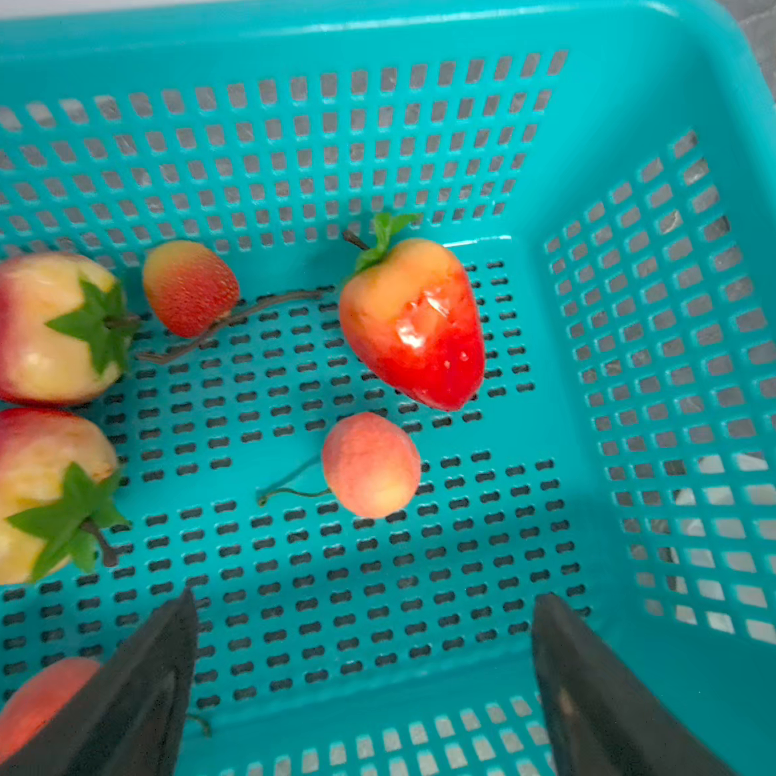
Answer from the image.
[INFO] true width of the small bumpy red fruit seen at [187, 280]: 36 mm
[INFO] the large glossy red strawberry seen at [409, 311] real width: 75 mm
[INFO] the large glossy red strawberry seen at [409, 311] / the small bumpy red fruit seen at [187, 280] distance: 96 mm
